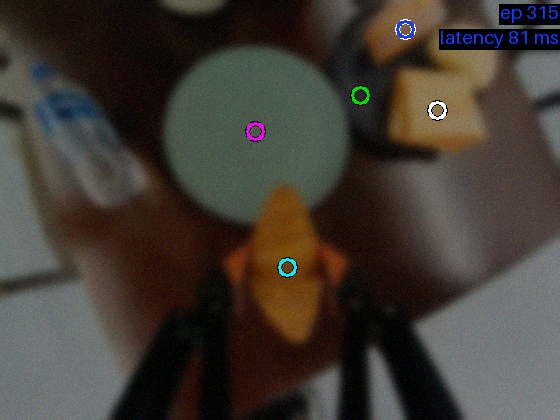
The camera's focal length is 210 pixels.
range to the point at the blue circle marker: 28.4 cm
